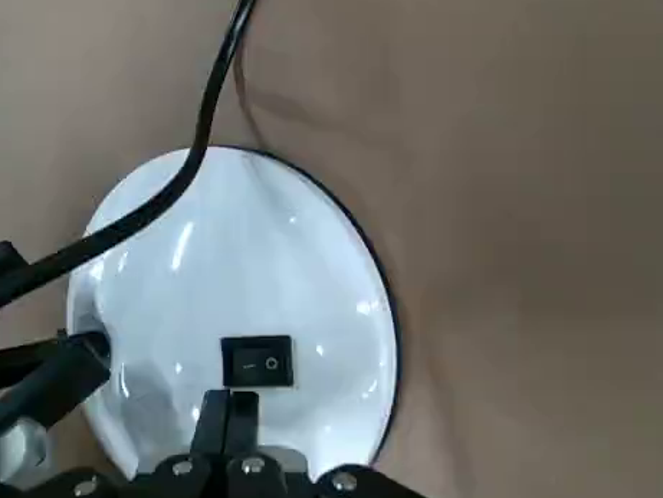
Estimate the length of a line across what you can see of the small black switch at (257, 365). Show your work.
Actual span ≈ 1.6 cm
Edges: (256, 338), (258, 386)
Span in pixels = √((258 - 256)² + (386 - 338)²) = 48 px
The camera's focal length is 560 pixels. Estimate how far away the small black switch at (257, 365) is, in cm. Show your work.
Distance from the camera = focal length × actual span / span in pixels = 560 × 1.6 / 48 = 18.7 cm
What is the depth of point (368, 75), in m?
0.175
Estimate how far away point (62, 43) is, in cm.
24.5
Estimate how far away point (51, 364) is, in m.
0.175
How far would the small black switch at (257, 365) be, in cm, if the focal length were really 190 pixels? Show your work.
Distance from the camera = focal length × actual span / span in pixels = 190 × 1.6 / 48 = 6.3 cm
